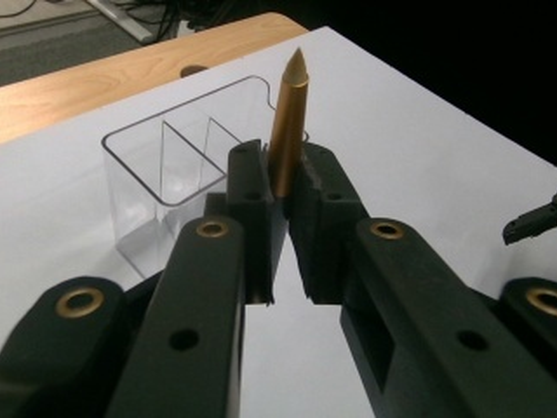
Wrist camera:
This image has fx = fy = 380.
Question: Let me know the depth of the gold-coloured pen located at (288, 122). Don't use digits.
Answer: Ninety-eight millimetres.

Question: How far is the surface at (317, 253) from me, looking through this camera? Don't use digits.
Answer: Ninety-one millimetres.

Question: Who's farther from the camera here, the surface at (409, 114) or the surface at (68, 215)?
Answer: The surface at (409, 114).

